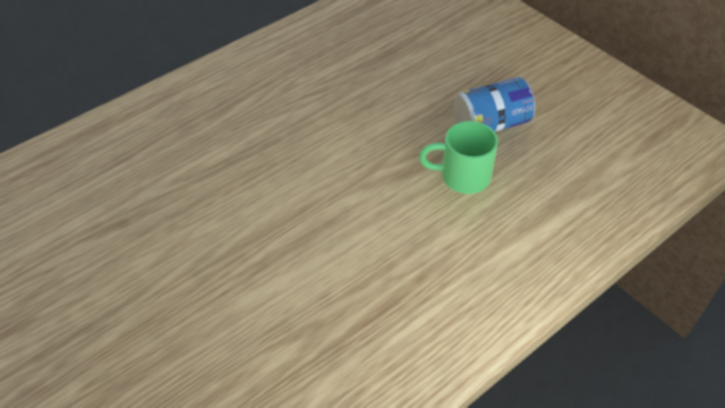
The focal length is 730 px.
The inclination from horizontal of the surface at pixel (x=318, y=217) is 0°.
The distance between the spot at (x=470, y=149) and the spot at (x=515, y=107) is 9.6 cm.
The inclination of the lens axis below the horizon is 50°.
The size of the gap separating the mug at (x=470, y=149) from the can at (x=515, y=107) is 2.2 cm.
